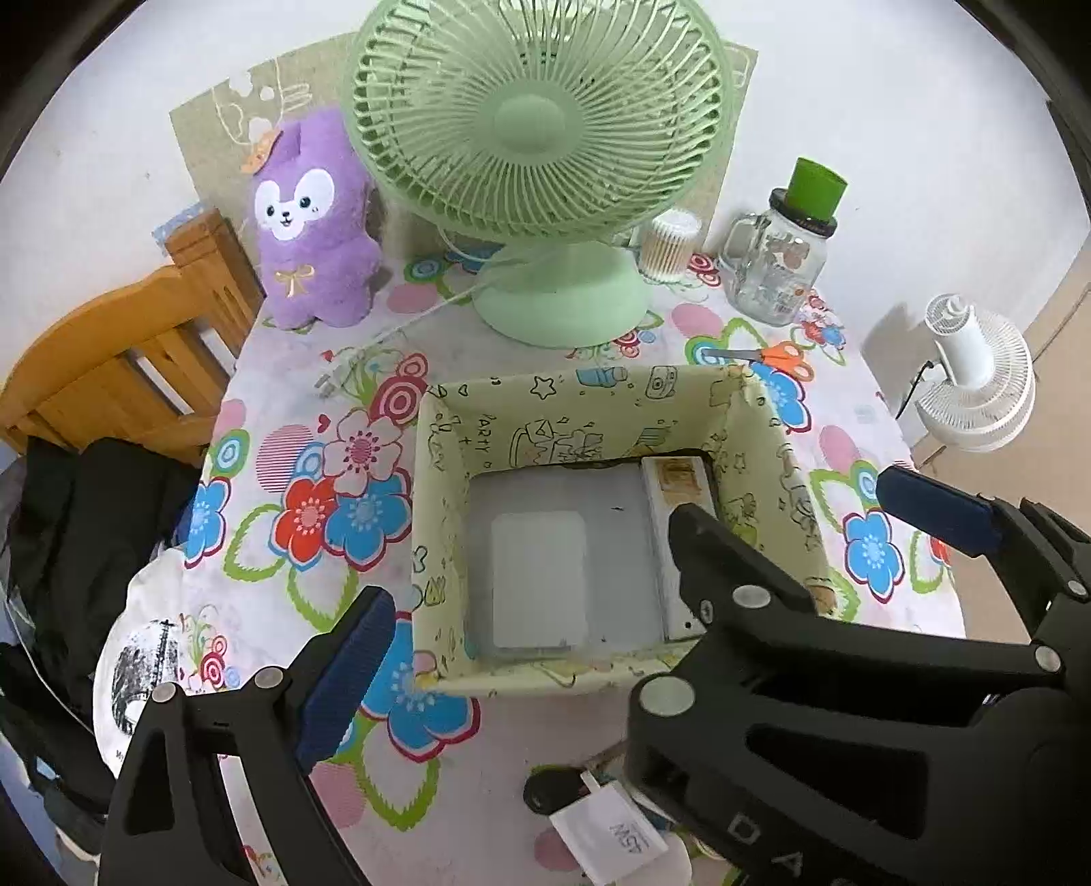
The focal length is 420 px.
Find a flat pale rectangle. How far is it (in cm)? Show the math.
Location: (539, 580)
Edges: (490, 581), (587, 579)
Size in pixels = sqrt((587 - 490)^2 + (581 - 579)^2) = 97 px
Real size ≈ 5.4 cm
Distance from the camera = focal length * real size / size in pixels = 420 * 5.4 / 97 = 23.4 cm
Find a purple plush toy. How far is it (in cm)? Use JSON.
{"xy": [314, 225], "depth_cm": 27.7}
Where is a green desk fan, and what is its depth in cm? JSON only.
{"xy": [546, 137], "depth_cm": 15.7}
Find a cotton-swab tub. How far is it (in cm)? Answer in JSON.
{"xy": [672, 246], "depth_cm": 37.2}
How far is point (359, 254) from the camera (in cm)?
32.3
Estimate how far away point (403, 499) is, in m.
0.288
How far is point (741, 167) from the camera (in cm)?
34.9
